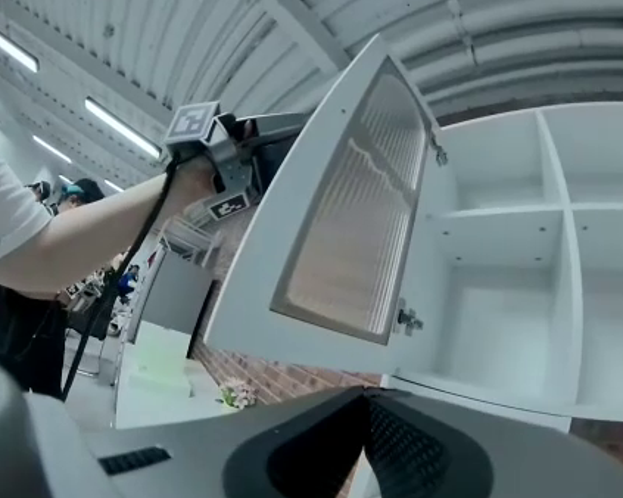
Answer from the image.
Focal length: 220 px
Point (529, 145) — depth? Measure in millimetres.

402

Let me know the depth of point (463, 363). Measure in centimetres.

41

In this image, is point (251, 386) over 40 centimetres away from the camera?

yes

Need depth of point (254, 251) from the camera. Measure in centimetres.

21

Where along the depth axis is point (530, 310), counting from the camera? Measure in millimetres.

342

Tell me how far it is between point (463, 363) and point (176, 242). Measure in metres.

3.69

